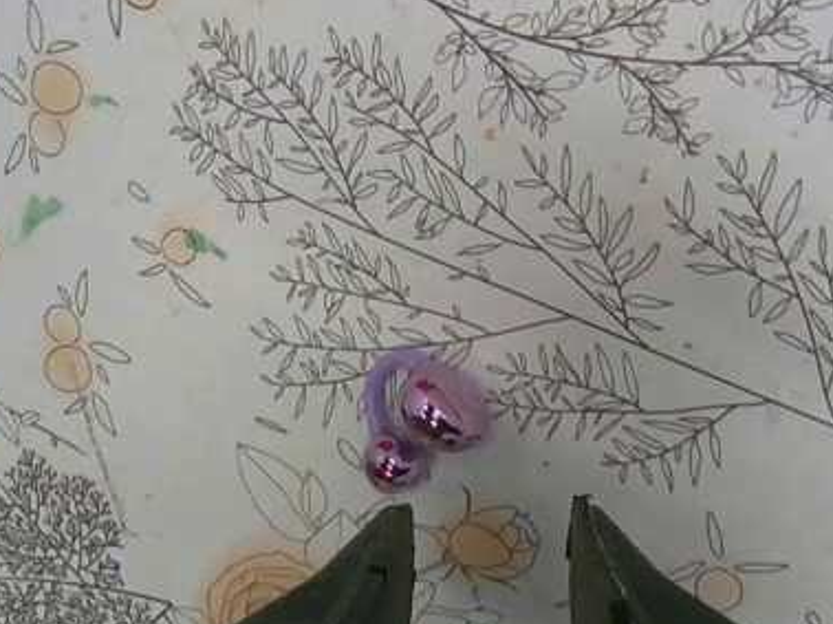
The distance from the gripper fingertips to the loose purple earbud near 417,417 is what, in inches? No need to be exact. around 1 in
